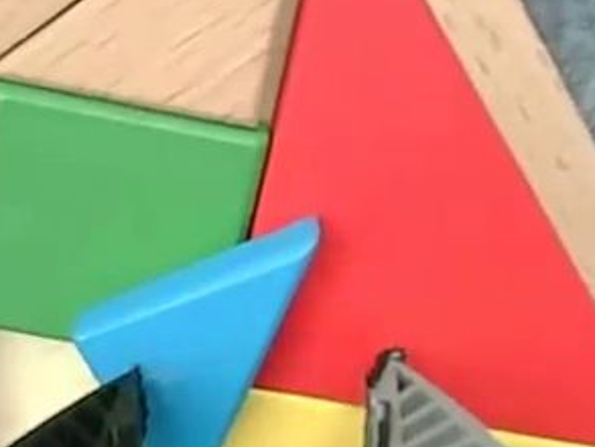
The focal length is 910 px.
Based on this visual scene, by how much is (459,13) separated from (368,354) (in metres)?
0.047

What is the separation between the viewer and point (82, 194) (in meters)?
0.116

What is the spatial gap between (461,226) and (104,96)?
49 mm

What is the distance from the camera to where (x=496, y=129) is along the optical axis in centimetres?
11.9

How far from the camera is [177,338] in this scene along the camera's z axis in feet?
0.388

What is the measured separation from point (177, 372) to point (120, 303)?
1.2 cm

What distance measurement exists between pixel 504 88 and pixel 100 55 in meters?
0.050

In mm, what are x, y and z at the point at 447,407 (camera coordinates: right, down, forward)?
(18, 22, 112)

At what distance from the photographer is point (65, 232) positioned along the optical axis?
118mm

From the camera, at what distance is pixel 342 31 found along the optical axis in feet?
0.367

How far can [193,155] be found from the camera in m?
0.115

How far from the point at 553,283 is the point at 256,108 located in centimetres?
4.7

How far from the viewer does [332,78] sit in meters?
0.114

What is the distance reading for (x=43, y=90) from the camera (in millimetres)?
112

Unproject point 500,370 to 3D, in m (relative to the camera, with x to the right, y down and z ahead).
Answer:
(0.028, 0.021, 0.133)

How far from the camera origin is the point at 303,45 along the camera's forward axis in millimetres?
112

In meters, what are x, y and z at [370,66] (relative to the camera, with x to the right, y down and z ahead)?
(0.009, -0.019, 0.114)

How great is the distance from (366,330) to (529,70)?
4.0 centimetres
